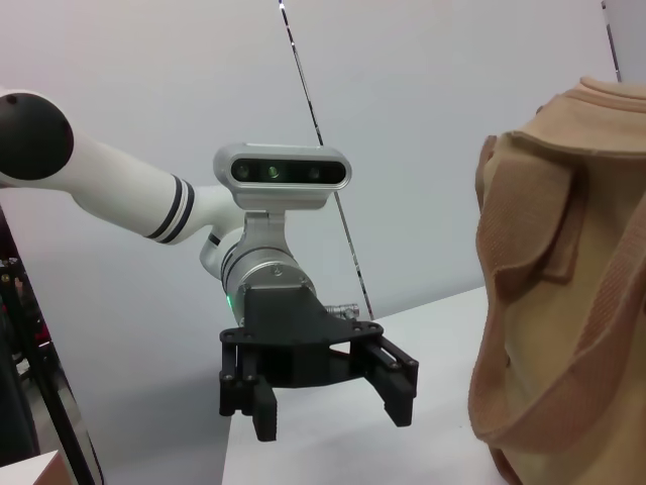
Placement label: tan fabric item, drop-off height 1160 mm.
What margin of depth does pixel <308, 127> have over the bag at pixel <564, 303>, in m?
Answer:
0.501 meters
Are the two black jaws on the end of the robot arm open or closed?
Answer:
The two black jaws are open, with a gap between them.
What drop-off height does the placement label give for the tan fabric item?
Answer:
The label gives a drop-off height of 1160 mm.
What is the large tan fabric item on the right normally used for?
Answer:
It is normally used for carrying or storing belongings.
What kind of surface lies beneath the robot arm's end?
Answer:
A plain white tabletop
